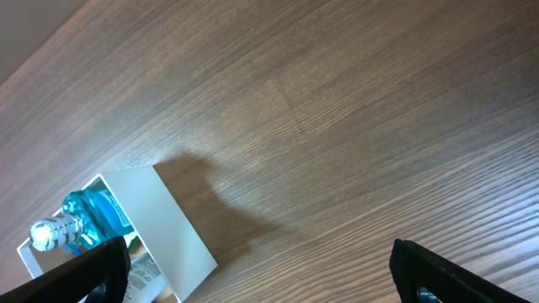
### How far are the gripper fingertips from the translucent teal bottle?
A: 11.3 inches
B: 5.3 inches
A

